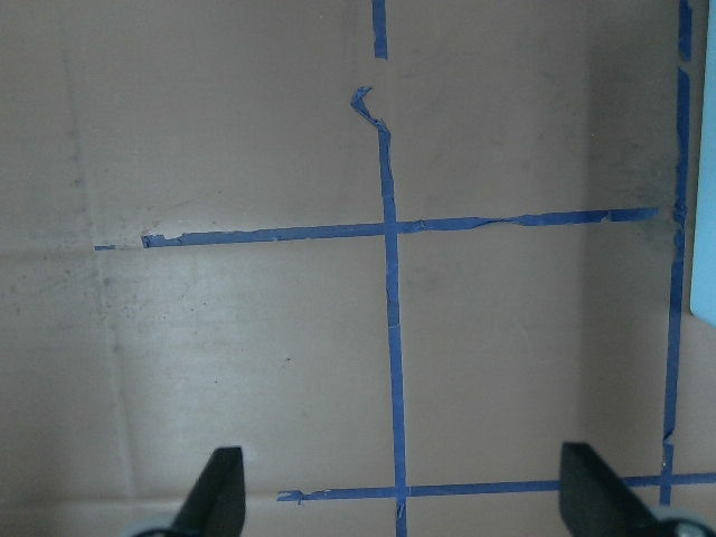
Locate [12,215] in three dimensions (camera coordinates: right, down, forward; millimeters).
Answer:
(-299, -42, 437)

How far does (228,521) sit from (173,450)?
0.385 metres

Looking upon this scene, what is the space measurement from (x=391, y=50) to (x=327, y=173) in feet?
0.357

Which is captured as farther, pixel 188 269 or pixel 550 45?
pixel 188 269

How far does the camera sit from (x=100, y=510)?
48.3 cm

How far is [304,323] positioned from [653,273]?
299mm

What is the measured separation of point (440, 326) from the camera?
1.463ft

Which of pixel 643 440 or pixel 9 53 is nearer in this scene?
pixel 9 53

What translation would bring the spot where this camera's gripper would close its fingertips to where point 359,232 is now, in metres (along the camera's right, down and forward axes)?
(-0.015, -0.088, 0.274)

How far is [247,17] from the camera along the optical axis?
1.331 ft

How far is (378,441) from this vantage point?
0.465 metres

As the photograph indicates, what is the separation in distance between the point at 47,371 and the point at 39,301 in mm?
65

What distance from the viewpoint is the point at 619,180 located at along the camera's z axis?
0.422 metres

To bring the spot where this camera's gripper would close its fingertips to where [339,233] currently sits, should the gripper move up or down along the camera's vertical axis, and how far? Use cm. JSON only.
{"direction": "up", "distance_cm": 8.7}

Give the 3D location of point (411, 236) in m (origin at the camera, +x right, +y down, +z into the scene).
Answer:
(0.039, -0.024, 0.433)

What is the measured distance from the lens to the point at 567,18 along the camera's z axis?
0.402 meters

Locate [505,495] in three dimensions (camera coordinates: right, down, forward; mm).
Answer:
(128, 211, 472)

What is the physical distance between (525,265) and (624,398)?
0.151 metres

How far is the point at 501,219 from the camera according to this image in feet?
1.410

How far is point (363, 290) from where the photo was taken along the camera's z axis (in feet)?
1.450

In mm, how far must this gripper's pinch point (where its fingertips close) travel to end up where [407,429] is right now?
317

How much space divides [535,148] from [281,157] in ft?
0.678

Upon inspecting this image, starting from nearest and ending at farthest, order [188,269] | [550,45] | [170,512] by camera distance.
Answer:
1. [550,45]
2. [188,269]
3. [170,512]

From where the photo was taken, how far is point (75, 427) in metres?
0.469

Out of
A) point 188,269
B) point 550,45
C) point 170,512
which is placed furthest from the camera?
point 170,512

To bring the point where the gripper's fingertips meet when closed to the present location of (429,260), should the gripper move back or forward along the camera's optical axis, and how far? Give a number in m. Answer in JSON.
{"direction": "forward", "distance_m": 0.277}

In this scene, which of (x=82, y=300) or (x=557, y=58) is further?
(x=82, y=300)
